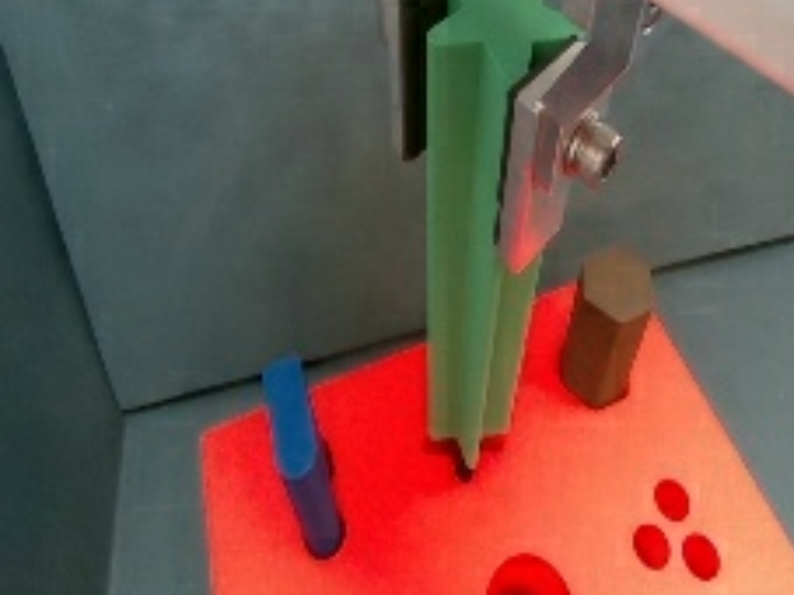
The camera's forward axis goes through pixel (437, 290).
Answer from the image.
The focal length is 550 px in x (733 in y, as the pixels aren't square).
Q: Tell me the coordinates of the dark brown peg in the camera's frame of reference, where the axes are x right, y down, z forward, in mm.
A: (74, 3, 229)
